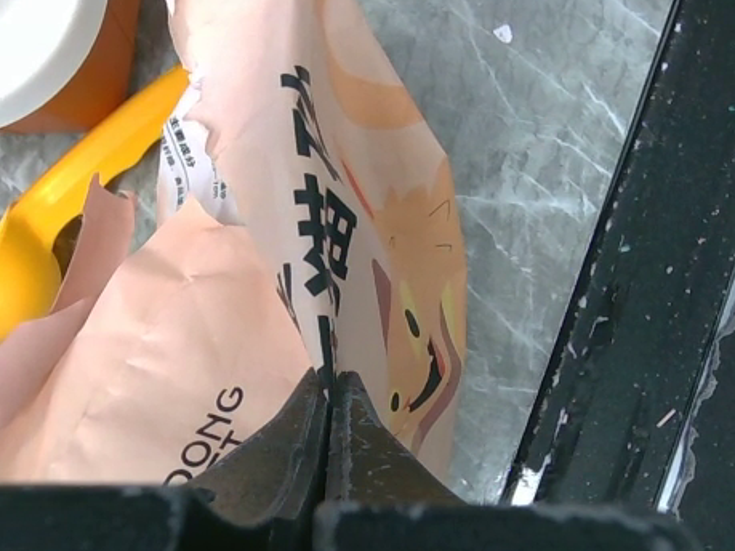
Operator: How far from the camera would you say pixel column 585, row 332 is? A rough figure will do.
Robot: Roughly 29 centimeters
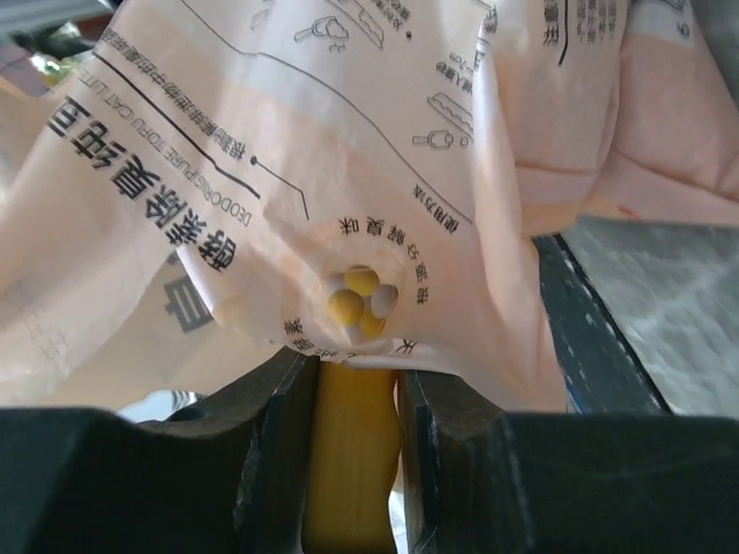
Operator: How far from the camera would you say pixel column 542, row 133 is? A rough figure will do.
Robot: Roughly 13 centimeters
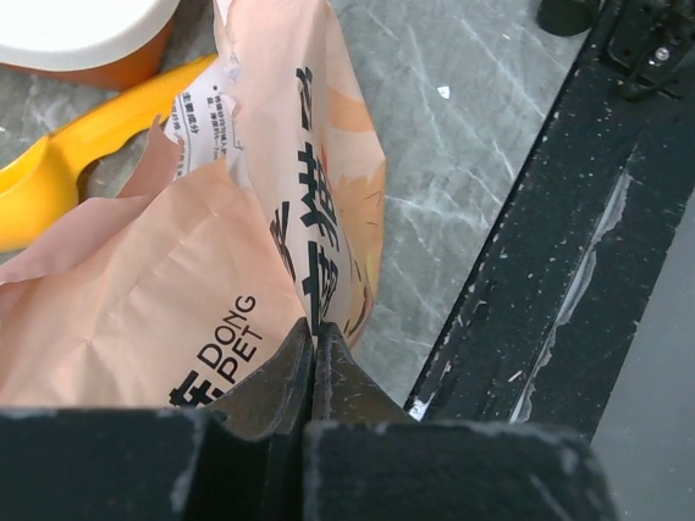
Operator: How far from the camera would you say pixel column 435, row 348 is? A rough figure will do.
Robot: Roughly 31 centimeters
